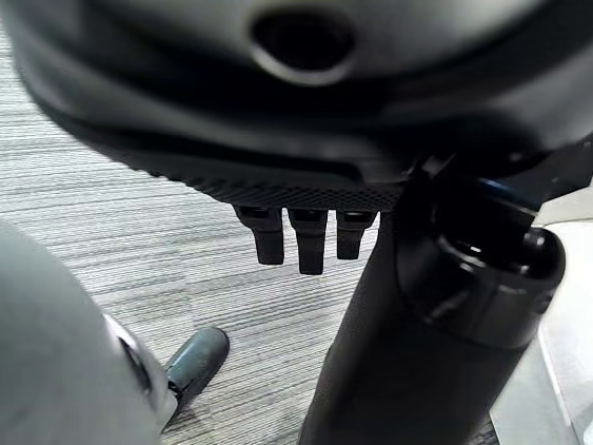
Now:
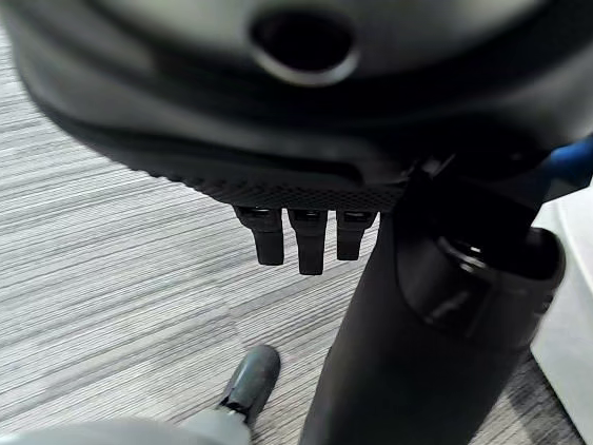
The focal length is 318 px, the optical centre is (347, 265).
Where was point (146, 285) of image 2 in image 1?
[104, 243]
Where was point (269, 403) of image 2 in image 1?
[208, 387]
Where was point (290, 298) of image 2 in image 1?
[252, 285]
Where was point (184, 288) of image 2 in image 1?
[144, 254]
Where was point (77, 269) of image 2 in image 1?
[36, 213]
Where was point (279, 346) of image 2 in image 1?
[231, 331]
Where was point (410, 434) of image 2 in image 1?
on the gripper
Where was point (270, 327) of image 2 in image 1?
[225, 310]
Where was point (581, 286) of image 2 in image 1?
hidden
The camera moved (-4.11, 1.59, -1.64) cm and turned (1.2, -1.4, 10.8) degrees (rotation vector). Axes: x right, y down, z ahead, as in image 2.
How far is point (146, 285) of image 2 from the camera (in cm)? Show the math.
Match in image 1: (104, 243)
Lens distortion: small
With the camera's turn undone = (104, 243) rotated by (-1.2, 1.4, -10.8) degrees = (117, 294)
Disparity in x = 117 - 146 = -29 px
Pixels from centre = 117 - 347 = -230 px
Depth = (focal length · move right - pixels from centre · move ahead) / disparity = (318 · (-4.11) - (-230) · (-1.64)) / (-29) = (-1306.98 - 377.2) / (-29) = -1684.18 / (-29) = 58.1 cm
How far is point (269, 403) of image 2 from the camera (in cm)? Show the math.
Match in image 1: (208, 387)
Lens distortion: small
With the camera's turn undone = (208, 387) rotated by (-1.2, 1.4, -10.8) degrees = (242, 417)
Disparity in x = 242 - 269 = -27 px
Pixels from centre = 242 - 347 = -105 px
Depth = (focal length · move right - pixels from centre · move ahead) / disparity = (318 · (-4.11) - (-105) · (-1.64)) / (-27) = (-1306.98 - 172.2) / (-27) = -1479.18 / (-27) = 54.8 cm
